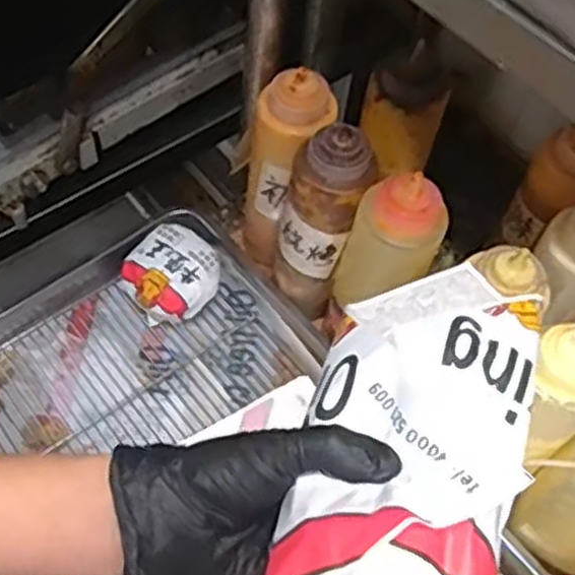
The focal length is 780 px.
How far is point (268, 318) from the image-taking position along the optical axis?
87.5 centimetres

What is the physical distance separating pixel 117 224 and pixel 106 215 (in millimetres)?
19

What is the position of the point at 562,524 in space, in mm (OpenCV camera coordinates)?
(222, 196, 670)

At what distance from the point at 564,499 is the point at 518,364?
33.7cm

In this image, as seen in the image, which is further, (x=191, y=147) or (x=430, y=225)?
(x=191, y=147)

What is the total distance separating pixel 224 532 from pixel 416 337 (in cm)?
12.8

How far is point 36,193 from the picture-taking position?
0.836m

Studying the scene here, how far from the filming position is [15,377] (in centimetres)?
81.1

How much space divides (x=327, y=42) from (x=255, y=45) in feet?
0.752

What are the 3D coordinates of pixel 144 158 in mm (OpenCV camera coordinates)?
(-175, -154, 934)

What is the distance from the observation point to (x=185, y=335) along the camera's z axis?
2.810 ft

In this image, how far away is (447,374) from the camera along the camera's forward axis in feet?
1.196

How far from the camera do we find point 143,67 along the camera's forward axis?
866mm

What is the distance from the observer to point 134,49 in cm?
82.3

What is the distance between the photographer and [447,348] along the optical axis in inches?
14.66

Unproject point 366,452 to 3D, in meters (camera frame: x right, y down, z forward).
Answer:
(0.032, 0.072, 0.343)

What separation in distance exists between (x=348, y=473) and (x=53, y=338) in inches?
22.66

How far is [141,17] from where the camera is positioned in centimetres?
79.3

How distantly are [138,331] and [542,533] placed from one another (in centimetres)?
44.6
